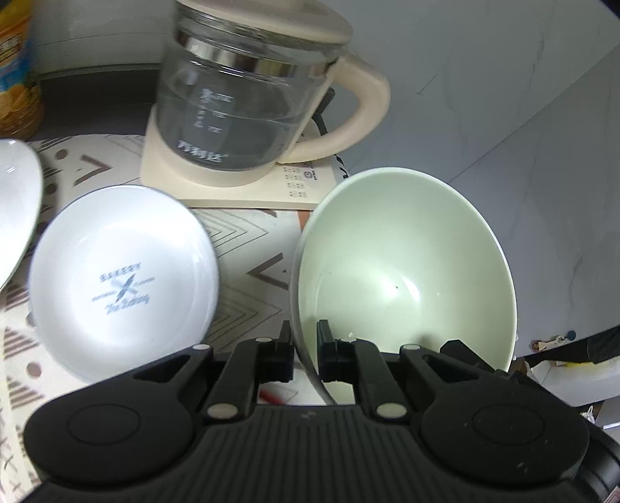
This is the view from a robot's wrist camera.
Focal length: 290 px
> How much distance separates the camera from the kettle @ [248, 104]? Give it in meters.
Approximately 0.182 m
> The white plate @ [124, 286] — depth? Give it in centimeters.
Approximately 21.2 cm
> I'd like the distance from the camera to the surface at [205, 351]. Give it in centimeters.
Approximately 9.0 cm
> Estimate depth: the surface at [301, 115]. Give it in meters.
Approximately 0.224 m
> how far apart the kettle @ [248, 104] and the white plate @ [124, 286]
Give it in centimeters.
Approximately 18.0 cm
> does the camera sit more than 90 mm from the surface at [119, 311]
Yes
